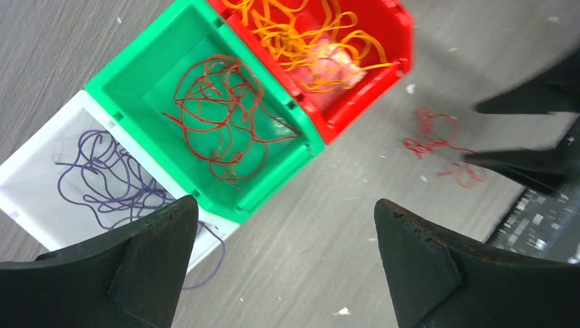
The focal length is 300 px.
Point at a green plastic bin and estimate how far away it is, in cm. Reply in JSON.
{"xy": [190, 34], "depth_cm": 27.5}
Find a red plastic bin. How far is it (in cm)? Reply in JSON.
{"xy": [385, 20], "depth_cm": 26.4}
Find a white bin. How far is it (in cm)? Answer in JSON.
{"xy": [59, 222], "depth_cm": 26.5}
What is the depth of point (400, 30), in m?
0.258
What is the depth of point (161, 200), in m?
0.324
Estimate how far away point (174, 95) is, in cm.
31.2
